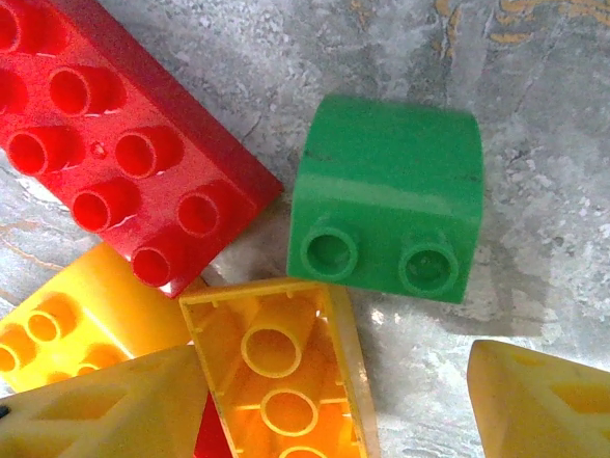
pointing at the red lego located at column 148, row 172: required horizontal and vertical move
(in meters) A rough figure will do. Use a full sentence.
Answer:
Lining the jaws up with the red lego located at column 148, row 172 requires a translation of 0.04 meters to the left and 0.04 meters up.
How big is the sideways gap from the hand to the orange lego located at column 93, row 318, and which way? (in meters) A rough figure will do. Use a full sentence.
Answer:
The sideways correction needed to align the end effector with the orange lego located at column 93, row 318 is 0.06 meters to the left.
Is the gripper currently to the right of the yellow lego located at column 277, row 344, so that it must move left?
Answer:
Yes
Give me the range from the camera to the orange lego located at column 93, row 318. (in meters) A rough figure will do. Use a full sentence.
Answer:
Looking through the camera, the orange lego located at column 93, row 318 is about 0.09 meters away.
